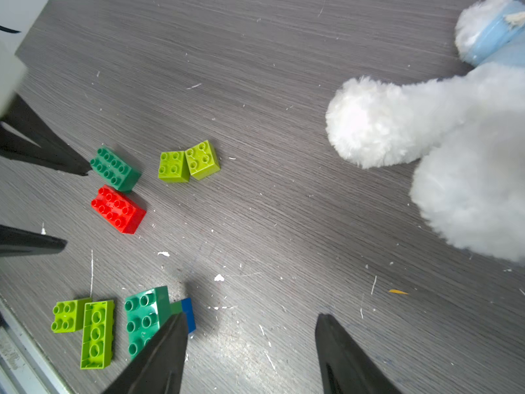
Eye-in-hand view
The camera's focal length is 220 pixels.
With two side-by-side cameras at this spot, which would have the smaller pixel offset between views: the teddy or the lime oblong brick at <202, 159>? The lime oblong brick
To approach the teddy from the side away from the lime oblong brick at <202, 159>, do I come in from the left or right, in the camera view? Right
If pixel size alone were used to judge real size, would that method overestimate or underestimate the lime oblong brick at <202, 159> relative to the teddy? Underestimate
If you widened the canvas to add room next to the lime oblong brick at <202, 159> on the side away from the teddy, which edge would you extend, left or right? Left
